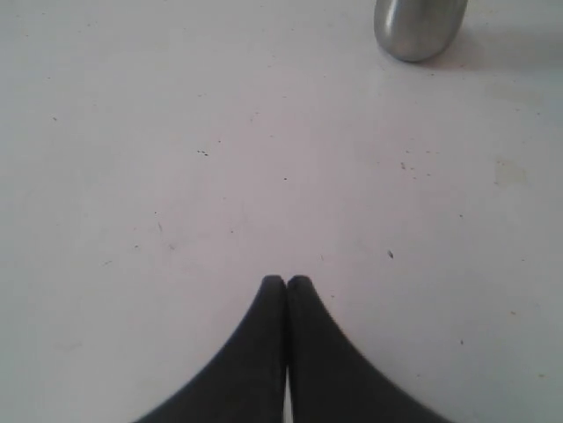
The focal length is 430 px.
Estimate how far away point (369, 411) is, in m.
0.061
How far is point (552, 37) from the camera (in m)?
0.439
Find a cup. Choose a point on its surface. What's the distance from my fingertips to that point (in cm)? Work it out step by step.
Where the fingertips would meet: pixel (286, 307), depth ≈ 12.0 cm
Cup: pixel (420, 26), depth ≈ 36.1 cm
Forward = object depth - fingertip depth = 36.1 - 12.0 = 24.1 cm
Right of the fingertips ≈ 11.5 cm
Down from the fingertips ≈ -16.8 cm
Total distance = √(forward² + right² + down²) = √(24.1² + 11.5² + (-16.8)²) = 31.5 cm
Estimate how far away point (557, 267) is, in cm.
26.9
